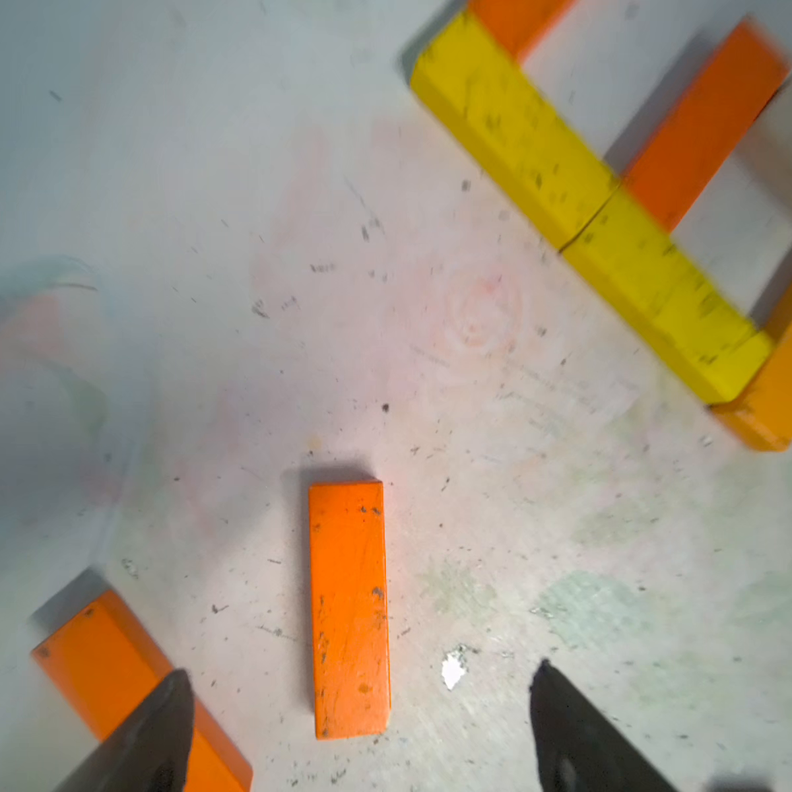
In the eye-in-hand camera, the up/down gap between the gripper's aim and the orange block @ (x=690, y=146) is 9.9 cm up.
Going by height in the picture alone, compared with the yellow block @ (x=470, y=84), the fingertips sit lower.
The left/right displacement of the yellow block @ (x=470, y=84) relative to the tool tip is 4.0 cm right.
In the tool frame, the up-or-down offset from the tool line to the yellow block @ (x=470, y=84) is 11.8 cm up.
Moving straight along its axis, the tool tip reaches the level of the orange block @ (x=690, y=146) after 13.9 cm.
